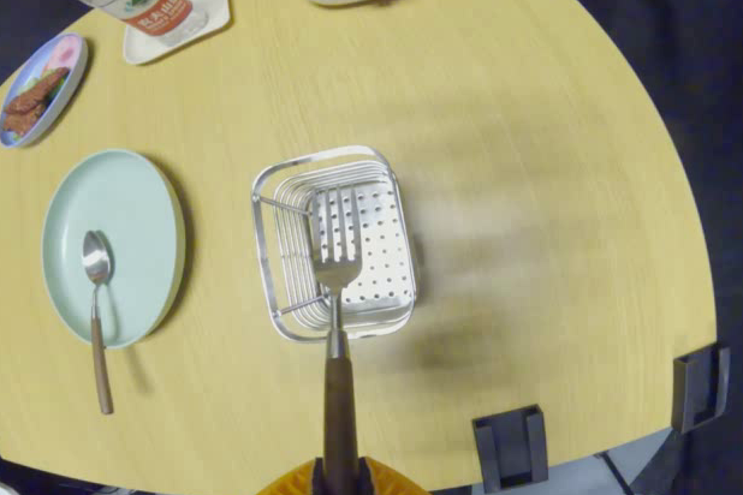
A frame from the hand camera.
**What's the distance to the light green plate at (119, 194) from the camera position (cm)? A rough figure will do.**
about 31cm

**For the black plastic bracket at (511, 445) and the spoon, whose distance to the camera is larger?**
the spoon

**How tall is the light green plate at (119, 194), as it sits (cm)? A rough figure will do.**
about 2cm

